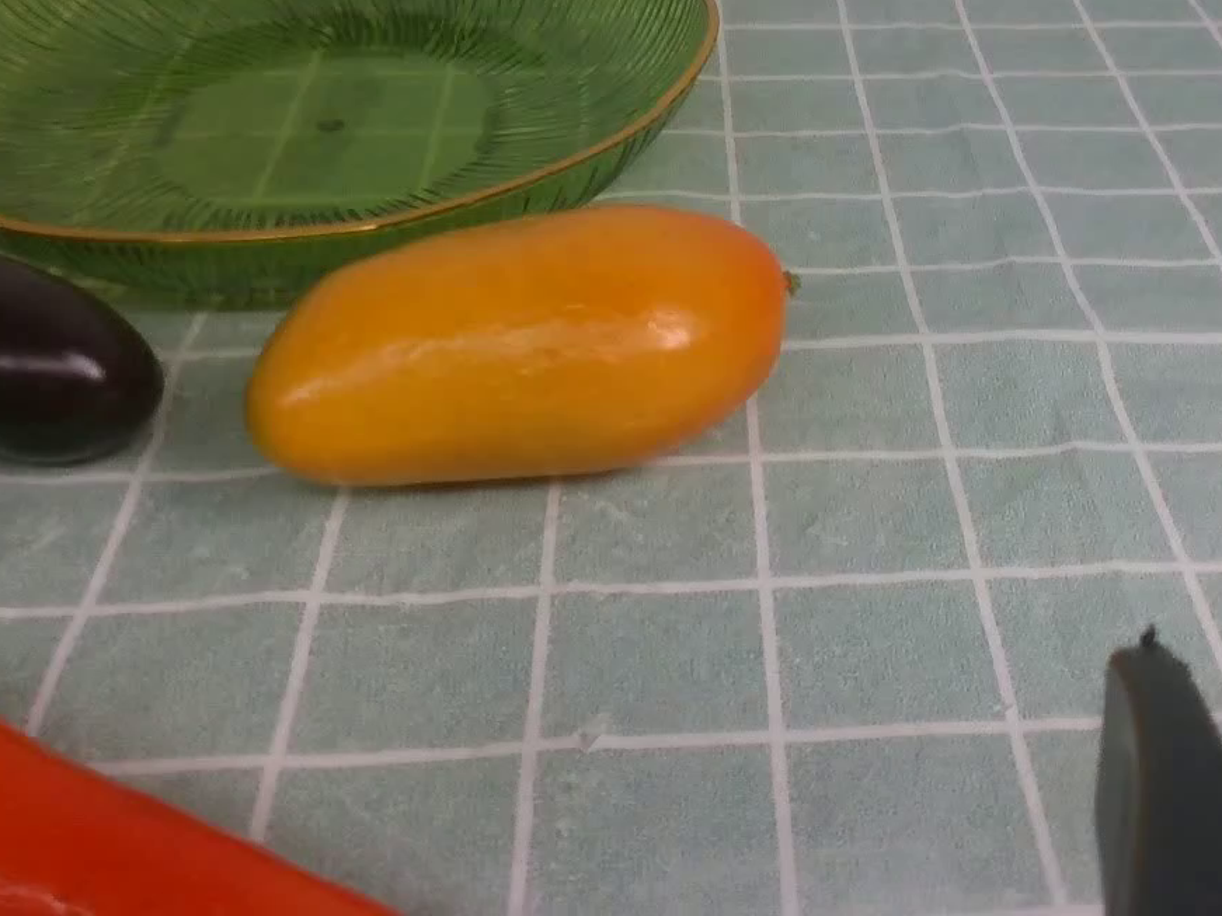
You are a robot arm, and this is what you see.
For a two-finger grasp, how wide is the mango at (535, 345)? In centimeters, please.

5.9 centimeters.

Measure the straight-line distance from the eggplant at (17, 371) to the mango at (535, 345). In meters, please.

0.116 meters.

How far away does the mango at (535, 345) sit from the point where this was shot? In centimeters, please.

26.3 centimeters.

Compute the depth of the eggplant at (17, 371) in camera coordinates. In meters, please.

0.278 meters.

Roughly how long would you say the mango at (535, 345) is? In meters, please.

0.114 meters.

